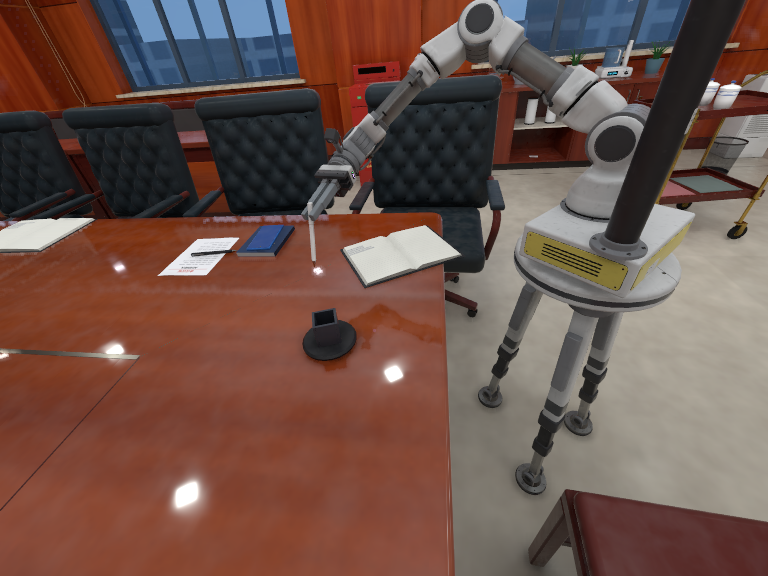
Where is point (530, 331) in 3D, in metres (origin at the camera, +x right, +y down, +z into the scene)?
(0.745, 0.221, 1.659)

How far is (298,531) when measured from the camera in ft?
1.34

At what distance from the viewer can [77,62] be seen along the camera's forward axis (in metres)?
3.83

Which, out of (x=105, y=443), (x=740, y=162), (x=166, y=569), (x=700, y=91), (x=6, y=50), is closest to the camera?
(x=166, y=569)

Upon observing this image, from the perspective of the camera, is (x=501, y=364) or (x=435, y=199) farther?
(x=435, y=199)

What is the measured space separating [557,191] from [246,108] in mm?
2666

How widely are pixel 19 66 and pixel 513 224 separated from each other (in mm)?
5358

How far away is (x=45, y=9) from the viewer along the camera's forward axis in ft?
11.63

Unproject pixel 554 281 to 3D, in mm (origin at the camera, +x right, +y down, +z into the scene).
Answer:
(365, -14, 698)

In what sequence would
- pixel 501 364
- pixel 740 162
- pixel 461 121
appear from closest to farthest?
1. pixel 501 364
2. pixel 461 121
3. pixel 740 162

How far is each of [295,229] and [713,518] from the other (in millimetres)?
1205

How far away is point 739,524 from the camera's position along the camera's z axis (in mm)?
604

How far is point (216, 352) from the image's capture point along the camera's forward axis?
2.177ft

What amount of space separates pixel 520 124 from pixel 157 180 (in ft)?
10.81

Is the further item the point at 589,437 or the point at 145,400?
the point at 589,437

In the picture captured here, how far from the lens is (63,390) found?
24.27 inches

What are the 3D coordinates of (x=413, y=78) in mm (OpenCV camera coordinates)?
(65, -461, 718)

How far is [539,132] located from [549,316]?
112.12 inches

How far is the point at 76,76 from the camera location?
3916 millimetres

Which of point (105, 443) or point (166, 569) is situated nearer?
point (166, 569)

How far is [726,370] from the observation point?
1394 mm

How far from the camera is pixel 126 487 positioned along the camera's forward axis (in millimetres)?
466

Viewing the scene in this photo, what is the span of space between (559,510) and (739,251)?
7.817 ft
